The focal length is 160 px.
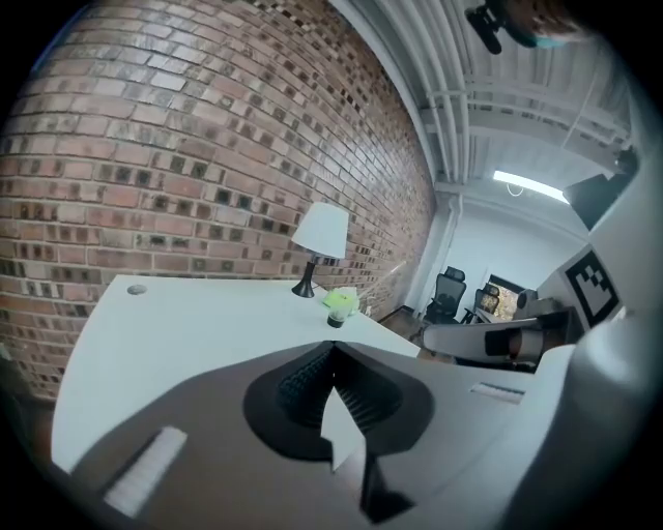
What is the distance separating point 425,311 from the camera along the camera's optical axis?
8.818 ft

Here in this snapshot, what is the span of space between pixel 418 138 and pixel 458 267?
2.43 meters

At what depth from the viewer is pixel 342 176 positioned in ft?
2.51

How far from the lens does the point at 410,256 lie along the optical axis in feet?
7.41

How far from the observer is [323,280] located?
0.94 m

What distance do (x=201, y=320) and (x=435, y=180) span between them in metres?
3.25

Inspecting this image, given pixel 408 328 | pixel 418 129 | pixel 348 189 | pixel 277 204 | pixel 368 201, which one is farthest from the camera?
pixel 408 328

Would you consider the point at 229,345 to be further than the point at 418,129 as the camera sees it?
No

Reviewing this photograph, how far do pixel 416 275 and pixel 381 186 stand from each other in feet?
8.36

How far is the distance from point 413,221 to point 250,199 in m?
1.97

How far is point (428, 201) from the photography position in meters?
2.19

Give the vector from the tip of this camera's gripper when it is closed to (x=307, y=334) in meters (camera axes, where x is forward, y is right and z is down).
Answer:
(0.270, -0.068, 0.129)

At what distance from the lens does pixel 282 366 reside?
0.07m

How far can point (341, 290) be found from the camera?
60.8 centimetres

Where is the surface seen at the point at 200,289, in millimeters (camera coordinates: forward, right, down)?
(391, -394, 76)

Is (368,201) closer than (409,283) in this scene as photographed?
Yes

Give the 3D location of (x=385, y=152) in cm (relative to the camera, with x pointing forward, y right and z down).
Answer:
(96.8, 40.8, -82.2)

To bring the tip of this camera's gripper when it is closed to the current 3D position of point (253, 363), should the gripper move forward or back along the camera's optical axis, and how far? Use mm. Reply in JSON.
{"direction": "back", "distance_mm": 43}

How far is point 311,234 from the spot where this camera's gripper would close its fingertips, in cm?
43.5

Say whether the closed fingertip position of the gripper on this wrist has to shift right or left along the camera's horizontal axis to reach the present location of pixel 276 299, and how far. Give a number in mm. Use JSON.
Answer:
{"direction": "left", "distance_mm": 193}

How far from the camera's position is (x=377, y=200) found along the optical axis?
1083 mm

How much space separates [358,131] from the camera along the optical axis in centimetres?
72.3

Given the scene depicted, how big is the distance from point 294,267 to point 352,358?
0.69 meters

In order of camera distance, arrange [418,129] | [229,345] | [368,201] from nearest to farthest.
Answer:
[229,345] → [368,201] → [418,129]

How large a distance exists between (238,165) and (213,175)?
89 millimetres

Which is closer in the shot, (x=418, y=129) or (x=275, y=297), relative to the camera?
(x=275, y=297)

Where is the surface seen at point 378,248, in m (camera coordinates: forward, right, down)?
(1.341, 0.427, -0.136)
